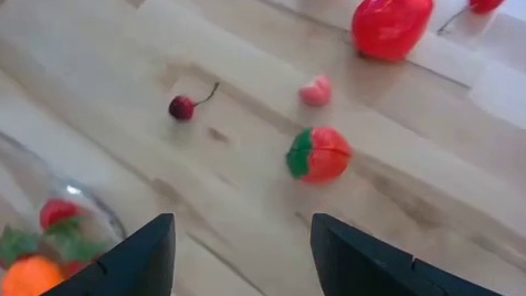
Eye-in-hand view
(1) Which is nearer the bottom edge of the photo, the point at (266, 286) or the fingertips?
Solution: The point at (266, 286) is closer to the bottom edge than the fingertips.
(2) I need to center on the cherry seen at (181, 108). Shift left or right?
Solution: Left, that's it.
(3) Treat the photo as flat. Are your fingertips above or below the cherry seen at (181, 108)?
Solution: The fingertips appear below the cherry seen at (181, 108) in the photo.
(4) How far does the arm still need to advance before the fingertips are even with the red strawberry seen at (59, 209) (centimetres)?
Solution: Looks like 18.2 cm.
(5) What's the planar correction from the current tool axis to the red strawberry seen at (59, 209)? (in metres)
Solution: It's 0.148 m to the left and 0.087 m down.
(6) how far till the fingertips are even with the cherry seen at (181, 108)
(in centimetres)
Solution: About 22.3 cm along the axis.
